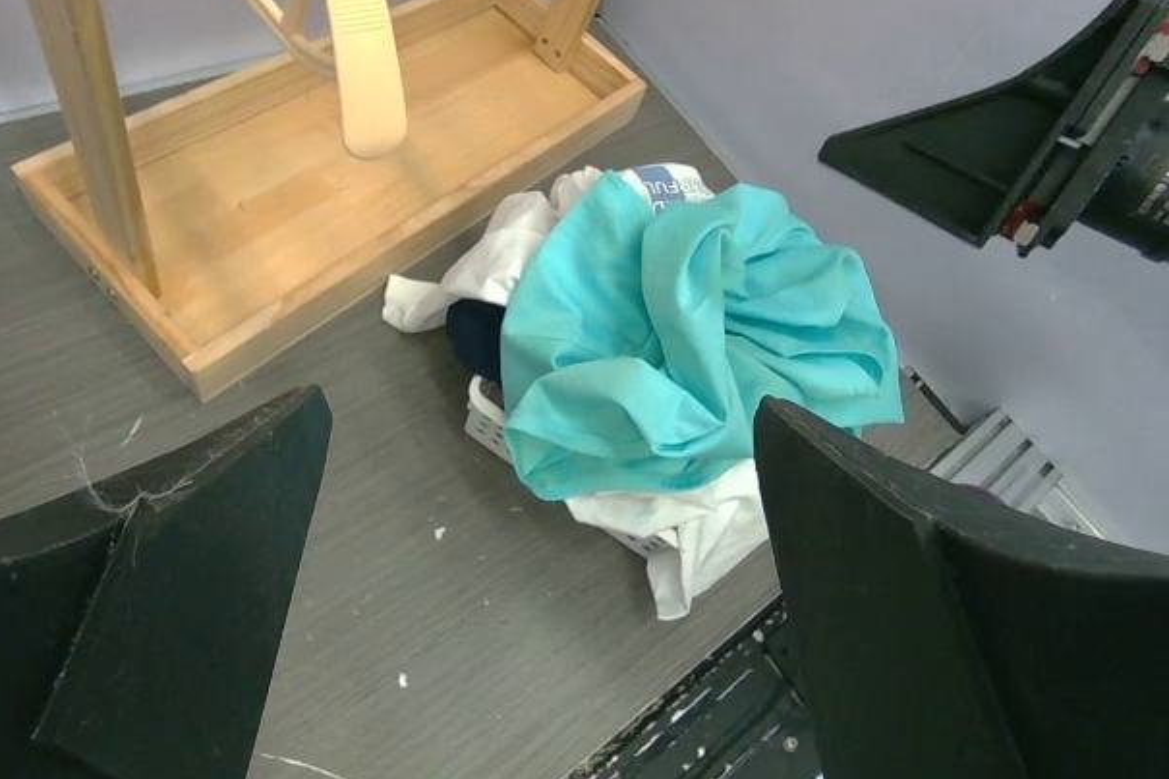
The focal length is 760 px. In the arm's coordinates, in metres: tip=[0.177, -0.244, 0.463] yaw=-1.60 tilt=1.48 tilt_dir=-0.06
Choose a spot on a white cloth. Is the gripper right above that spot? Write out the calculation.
White cloth: at (715, 520)
Spot straight below the gripper: (370, 704)
Error right in the image ≈ 0.224 m
Error up in the image ≈ 0.118 m
Image right, in the arm's axes = (cos(yaw), sin(yaw)) = (cos(-1.60), sin(-1.60)) = (-0.029, -1.000)
Image up, in the arm's axes = (-sin(yaw), cos(yaw)) = (1.000, -0.029)
Move = error right · image right + error up · image up = 0.224 · (-0.029, -1.000) + 0.118 · (1.000, -0.029) = (0.112, -0.227) m
Target = tip + move = (0.177, -0.244) + (0.112, -0.227) = (0.289, -0.471) m
Length of the move = √(0.112² + (-0.227)²) = 0.253 m
Lined up (within 0.02 m)? 0.253 ≥ 0.02, so no
